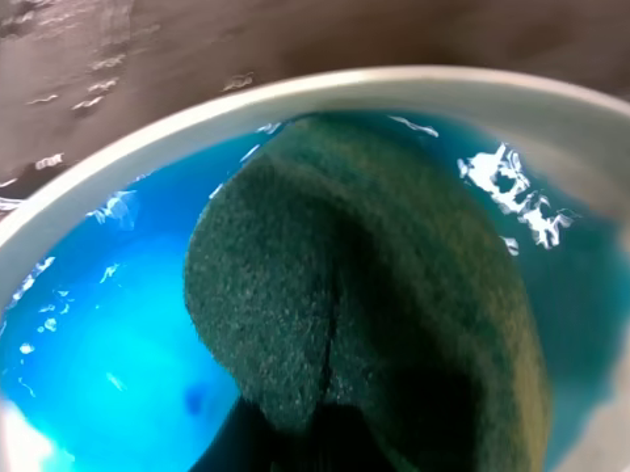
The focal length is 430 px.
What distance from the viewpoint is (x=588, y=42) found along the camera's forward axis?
0.259 ft

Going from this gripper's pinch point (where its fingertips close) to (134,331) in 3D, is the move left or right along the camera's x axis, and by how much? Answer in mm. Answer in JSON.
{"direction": "left", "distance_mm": 31}

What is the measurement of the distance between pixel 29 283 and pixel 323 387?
6.0cm

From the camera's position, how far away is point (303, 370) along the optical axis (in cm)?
7.3

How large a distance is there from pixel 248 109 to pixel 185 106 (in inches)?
0.45

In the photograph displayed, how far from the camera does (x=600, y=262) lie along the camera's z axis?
9.2cm

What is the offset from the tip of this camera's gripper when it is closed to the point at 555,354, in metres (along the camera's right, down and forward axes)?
(0.062, -0.006, 0.007)

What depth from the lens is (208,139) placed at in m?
0.07

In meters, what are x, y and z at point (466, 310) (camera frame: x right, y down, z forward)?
(0.026, 0.013, 0.074)

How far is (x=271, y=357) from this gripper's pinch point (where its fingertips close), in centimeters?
2.5

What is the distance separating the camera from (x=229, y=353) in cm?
7.6

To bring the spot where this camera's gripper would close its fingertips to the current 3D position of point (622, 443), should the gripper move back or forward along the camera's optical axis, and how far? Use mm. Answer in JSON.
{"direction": "forward", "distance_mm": 21}

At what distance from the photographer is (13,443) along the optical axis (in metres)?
0.09

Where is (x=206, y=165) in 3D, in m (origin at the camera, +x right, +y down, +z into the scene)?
(-0.019, -0.012, 0.074)

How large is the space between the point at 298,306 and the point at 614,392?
0.09 meters

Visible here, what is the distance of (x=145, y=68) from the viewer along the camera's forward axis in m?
0.07

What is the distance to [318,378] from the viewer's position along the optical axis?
7.3cm

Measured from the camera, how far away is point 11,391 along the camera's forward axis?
88mm

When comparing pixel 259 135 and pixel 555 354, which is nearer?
pixel 259 135

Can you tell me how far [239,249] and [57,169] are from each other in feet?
0.12

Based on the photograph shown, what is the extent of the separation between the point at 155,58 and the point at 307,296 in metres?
0.05

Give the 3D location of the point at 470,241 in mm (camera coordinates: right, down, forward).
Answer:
(27, 1, 76)

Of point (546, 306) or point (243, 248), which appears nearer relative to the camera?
point (243, 248)

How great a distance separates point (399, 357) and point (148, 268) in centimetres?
4.9

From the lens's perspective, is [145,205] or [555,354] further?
[555,354]
